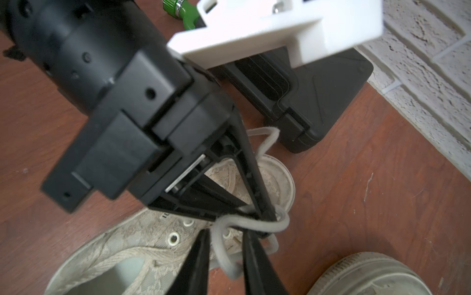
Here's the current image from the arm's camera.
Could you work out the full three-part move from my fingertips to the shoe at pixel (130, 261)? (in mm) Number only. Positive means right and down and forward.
(-75, 42, 12)
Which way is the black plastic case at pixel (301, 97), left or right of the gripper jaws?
right
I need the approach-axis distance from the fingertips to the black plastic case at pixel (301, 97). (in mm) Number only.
149
